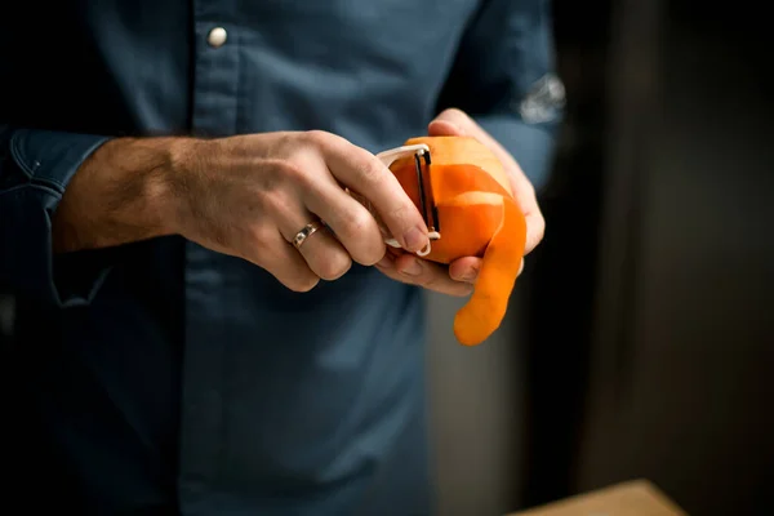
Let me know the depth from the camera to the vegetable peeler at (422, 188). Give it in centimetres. 65.7 centimetres
